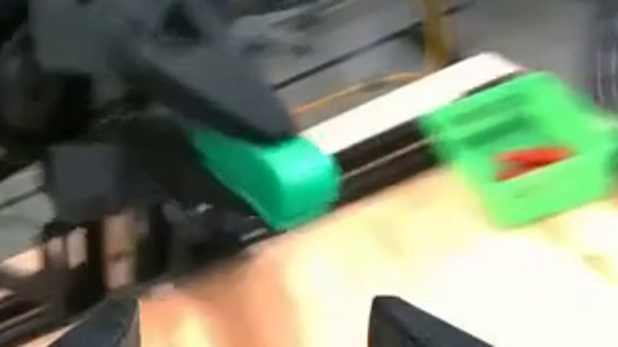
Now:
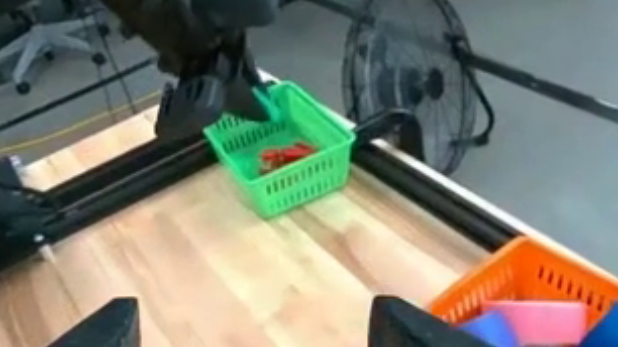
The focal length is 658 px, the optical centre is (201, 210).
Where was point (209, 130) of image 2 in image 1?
[432, 126]
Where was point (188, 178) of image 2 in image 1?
[413, 178]
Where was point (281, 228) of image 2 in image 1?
[527, 240]
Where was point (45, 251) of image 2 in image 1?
[255, 248]
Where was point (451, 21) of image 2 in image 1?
out of view
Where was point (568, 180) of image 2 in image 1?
out of view
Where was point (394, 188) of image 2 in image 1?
out of view
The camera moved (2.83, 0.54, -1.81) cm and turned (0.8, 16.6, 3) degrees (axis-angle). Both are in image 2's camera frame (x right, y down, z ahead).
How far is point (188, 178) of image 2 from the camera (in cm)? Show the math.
Match in image 1: (413, 178)
Lens distortion: small
With the camera's turn undone = (413, 178) rotated by (-0.8, -16.6, -3) degrees = (214, 183)
Disparity in x = 214 - 188 = 26 px
Pixels from centre = 214 - 201 = 13 px
Depth = (focal length · move right - pixels from centre · move ahead) / disparity = (658 · 2.83 - 13 · (-1.81)) / 26 = (1862.14 - (-23.53)) / 26 = 1885.67 / 26 = 72.5 cm
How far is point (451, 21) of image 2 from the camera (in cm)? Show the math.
Match in image 1: out of view, so can't triangulate
Depth ≈ 185.4 cm
